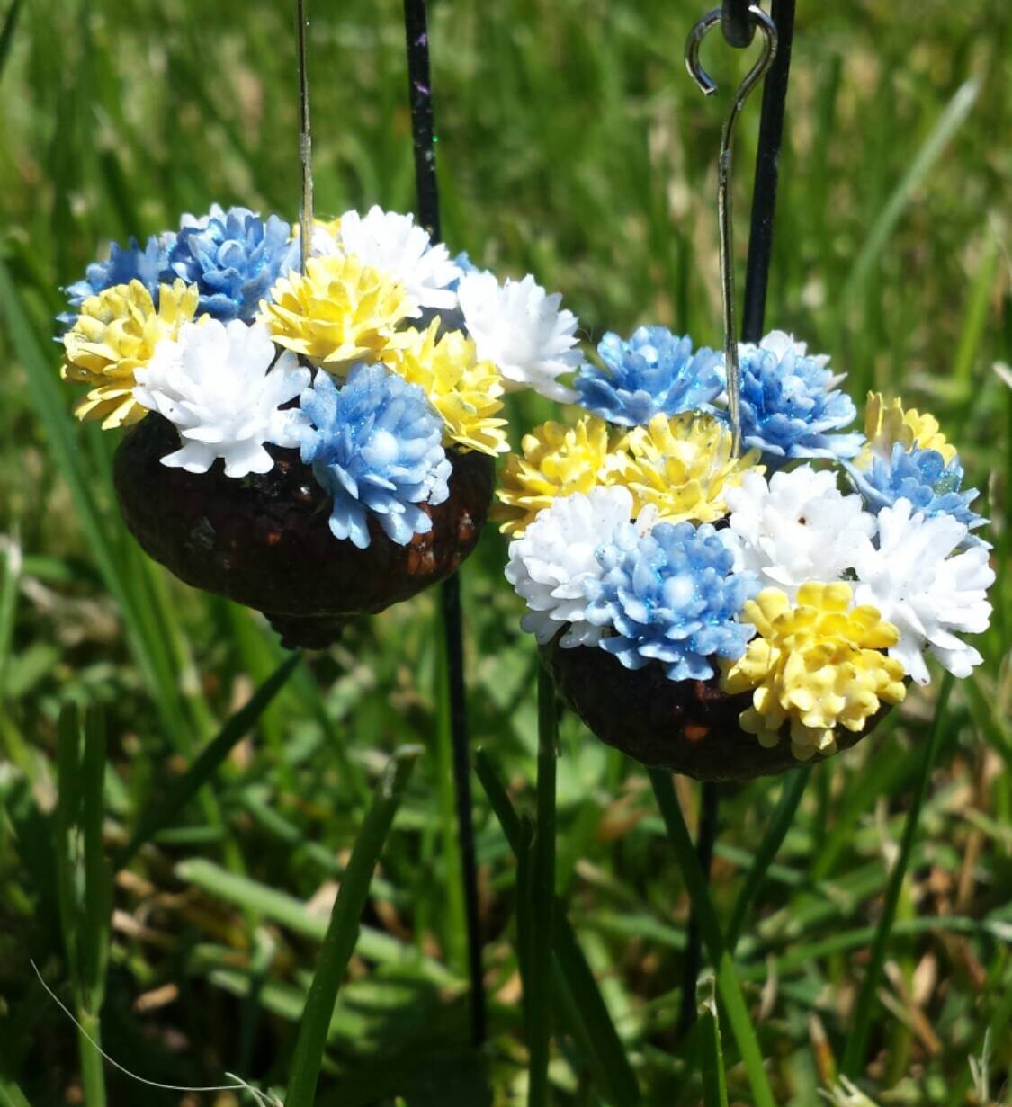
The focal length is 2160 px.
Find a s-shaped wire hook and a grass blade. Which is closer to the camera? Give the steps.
S-shaped wire hook: at (725, 177), depth ≈ 15.8 cm
Grass blade: at (893, 899), depth ≈ 18.2 cm
Compare the depths: 15.8 < 18.2
Answer: s-shaped wire hook
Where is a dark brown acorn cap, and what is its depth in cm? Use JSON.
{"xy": [287, 533], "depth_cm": 15.1}
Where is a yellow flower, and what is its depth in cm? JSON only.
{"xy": [814, 667], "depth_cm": 14.6}
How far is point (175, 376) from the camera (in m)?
0.15
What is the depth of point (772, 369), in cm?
16.2
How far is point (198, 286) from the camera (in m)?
0.16
